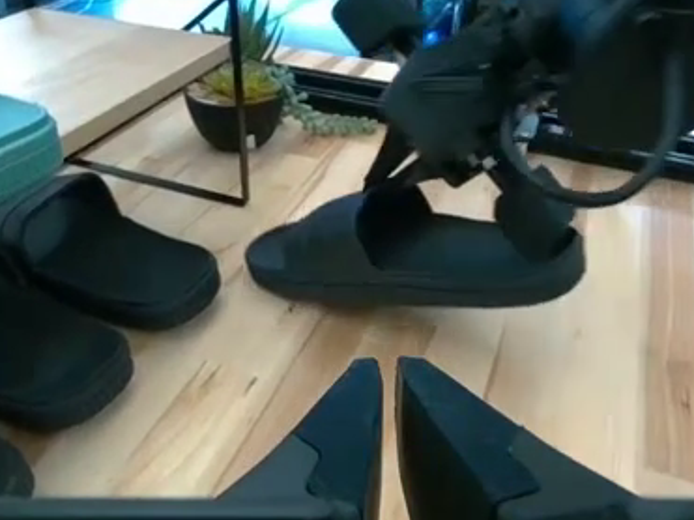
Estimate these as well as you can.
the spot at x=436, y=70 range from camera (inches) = 12
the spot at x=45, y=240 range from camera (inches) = 18
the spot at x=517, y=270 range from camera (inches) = 14
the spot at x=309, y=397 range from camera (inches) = 15
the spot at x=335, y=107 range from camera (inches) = 28
